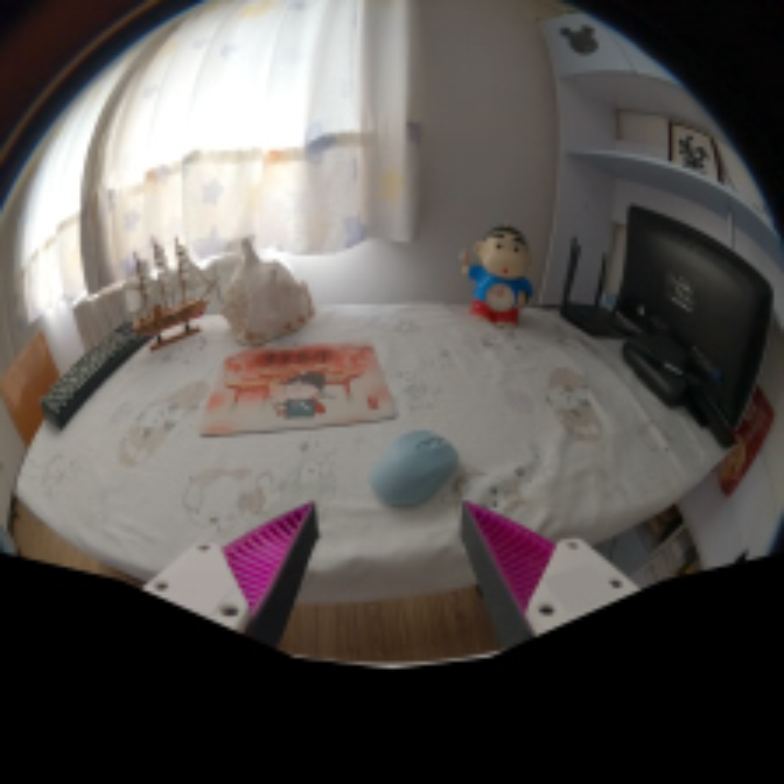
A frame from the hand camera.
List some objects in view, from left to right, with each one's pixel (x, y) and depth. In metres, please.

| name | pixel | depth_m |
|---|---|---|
| wooden sailing ship model | [162, 299] | 0.467 |
| white conch shell | [264, 302] | 0.493 |
| cartoon boy figurine | [299, 393] | 0.411 |
| red mouse pad | [327, 383] | 0.433 |
| light blue computer mouse | [414, 463] | 0.278 |
| cartoon boy figurine | [502, 285] | 0.583 |

